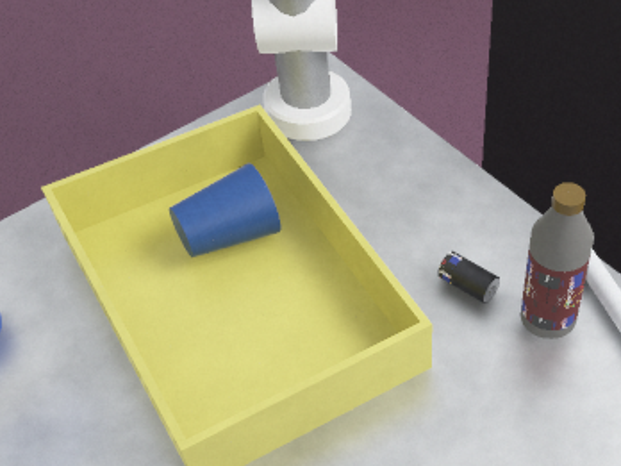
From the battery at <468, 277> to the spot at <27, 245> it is 50.2 cm.
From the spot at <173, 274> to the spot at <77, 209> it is 13.4 cm.
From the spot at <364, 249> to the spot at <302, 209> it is 16.5 cm.
